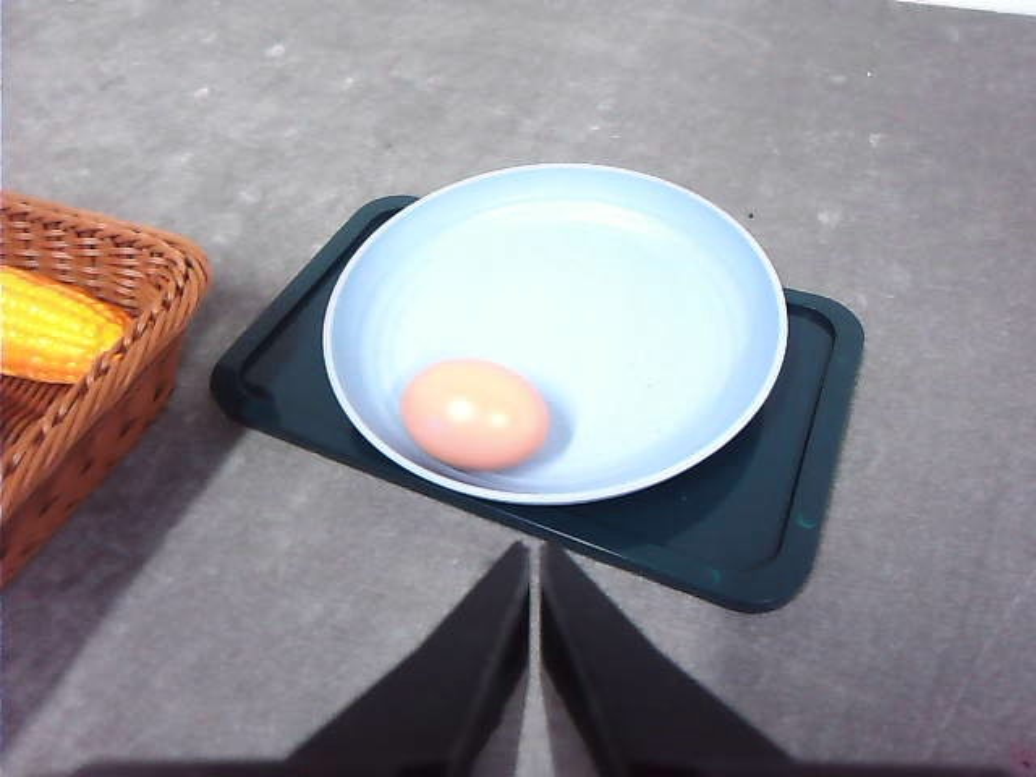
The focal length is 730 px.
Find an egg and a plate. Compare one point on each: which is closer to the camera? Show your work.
Egg: at (473, 413), depth ≈ 27.1 cm
Plate: at (602, 282), depth ≈ 35.9 cm
Compare the depths: 27.1 < 35.9
Answer: egg
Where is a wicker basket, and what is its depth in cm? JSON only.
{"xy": [67, 436], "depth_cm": 24.8}
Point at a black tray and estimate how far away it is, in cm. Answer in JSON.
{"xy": [724, 533], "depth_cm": 27.6}
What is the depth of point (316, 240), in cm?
40.5
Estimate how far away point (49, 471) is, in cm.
24.5
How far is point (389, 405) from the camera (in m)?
0.311
